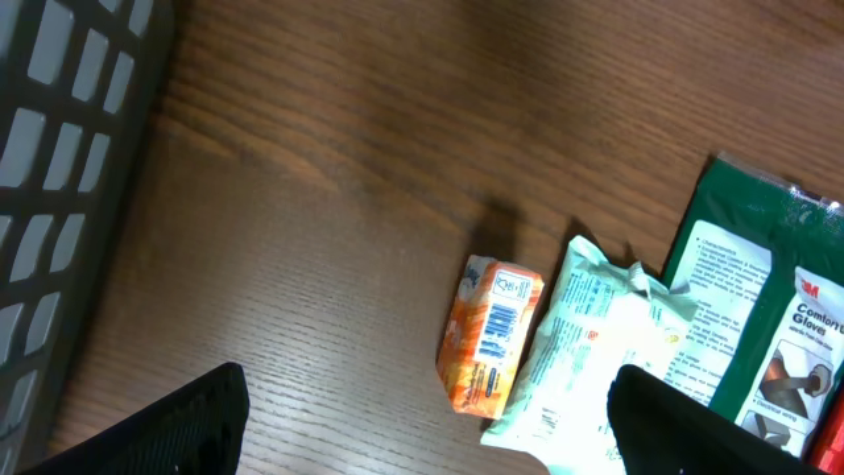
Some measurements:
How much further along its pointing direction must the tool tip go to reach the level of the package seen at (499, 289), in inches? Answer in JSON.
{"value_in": 4.0}
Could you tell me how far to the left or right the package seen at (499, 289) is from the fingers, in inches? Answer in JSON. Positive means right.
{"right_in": 1.4}
